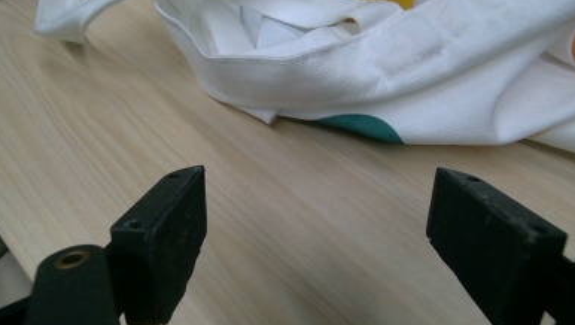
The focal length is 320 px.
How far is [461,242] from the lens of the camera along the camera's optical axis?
8.3cm

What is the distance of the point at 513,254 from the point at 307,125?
0.387 ft

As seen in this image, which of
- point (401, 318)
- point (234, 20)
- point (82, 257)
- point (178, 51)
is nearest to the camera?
point (82, 257)

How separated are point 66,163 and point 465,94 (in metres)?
0.20

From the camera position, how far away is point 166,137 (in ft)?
0.56

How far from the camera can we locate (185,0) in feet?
0.55

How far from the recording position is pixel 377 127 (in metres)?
0.15

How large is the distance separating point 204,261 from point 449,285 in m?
0.10

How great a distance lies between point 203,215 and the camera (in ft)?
0.31

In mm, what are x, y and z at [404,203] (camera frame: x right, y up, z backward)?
(54, -19, -149)

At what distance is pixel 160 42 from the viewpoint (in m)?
0.21

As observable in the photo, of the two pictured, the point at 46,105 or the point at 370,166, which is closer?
the point at 370,166

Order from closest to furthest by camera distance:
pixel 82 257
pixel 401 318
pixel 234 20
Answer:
1. pixel 82 257
2. pixel 401 318
3. pixel 234 20

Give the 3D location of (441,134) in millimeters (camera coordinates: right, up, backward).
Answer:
(68, 12, -143)

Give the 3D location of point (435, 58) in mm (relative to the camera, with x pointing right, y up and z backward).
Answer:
(64, 45, -139)

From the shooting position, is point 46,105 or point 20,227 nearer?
point 20,227

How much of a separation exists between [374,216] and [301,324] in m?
0.06

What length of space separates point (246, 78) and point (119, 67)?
0.11 metres

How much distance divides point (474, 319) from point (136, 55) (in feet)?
0.74

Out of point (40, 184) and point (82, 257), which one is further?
point (40, 184)

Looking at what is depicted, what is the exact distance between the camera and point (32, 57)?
20.7cm

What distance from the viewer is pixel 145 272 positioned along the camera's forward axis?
6.5cm

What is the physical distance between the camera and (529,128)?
14.0cm
